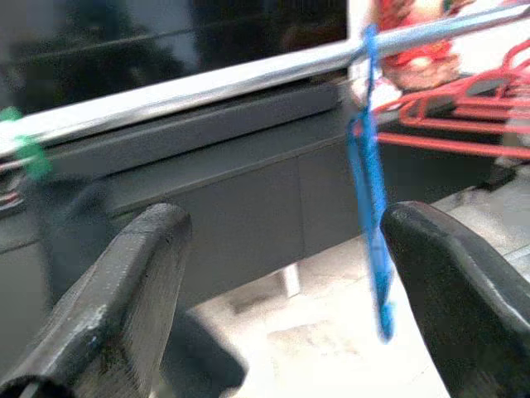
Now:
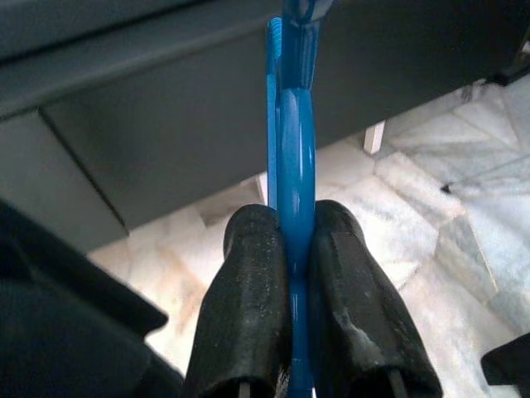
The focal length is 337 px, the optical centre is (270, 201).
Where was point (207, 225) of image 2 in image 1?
[237, 314]
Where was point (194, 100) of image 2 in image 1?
[245, 204]
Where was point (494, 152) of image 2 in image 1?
hidden
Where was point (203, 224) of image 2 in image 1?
[234, 311]
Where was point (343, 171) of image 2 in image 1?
[358, 264]
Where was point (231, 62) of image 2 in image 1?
[274, 177]
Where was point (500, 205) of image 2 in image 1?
hidden
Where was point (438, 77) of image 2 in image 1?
[430, 186]
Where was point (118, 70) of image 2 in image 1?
[196, 182]
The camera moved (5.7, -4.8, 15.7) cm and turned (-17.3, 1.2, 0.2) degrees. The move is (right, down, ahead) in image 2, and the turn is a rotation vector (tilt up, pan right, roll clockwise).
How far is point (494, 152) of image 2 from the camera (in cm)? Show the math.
Match in image 1: hidden, so can't triangulate
Depth by eye ≈ 102.9 cm
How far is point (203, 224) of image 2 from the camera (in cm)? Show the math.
Match in image 1: (234, 311)
Lens distortion: small
Corrected for the turn = (234, 311) rotated by (17.3, -1.2, -0.2) degrees = (229, 206)
Disparity in x = 229 - 203 = 26 px
Pixels from centre = 229 - 270 = -41 px
Depth = (focal length × move right - pixels from centre × move ahead) / disparity = (337 × 5.7 - (-41) × 15.7) / 26 = (1920.9 - (-643.7)) / 26 = 2564.6 / 26 = 98.6 cm
